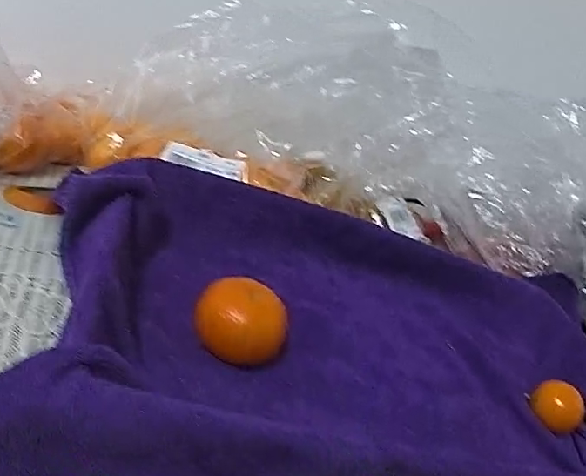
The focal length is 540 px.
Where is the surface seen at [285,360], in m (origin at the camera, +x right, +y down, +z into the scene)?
(-0.003, 0.056, 0.242)

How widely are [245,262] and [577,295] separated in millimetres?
283

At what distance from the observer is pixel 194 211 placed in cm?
32.0

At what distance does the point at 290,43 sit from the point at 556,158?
0.234 m

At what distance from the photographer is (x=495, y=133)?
44.2 cm

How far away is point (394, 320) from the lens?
32.2 cm

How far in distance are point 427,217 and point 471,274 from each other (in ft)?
0.194

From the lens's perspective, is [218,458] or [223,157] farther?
[223,157]

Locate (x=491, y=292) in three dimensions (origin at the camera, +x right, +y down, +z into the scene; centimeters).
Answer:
(15.1, 3.6, 38.6)

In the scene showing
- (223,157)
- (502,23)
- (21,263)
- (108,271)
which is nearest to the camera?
(108,271)

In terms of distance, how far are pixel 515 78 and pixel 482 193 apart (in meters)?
0.176

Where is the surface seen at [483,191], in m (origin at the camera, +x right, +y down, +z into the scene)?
(0.169, -0.047, 0.456)

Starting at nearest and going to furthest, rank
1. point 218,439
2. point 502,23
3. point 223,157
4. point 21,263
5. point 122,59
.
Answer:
point 218,439 → point 21,263 → point 223,157 → point 122,59 → point 502,23

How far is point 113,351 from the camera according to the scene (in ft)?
0.532

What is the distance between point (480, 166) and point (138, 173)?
0.300 metres

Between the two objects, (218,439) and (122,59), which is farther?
(122,59)

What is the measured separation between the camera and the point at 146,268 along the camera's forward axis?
0.884ft

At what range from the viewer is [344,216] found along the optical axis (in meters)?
0.356

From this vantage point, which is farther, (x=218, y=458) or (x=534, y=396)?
(x=534, y=396)

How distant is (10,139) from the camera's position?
304 mm

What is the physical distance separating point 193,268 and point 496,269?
269 mm

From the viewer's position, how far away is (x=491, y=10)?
0.493 metres

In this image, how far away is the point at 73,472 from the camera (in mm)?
132
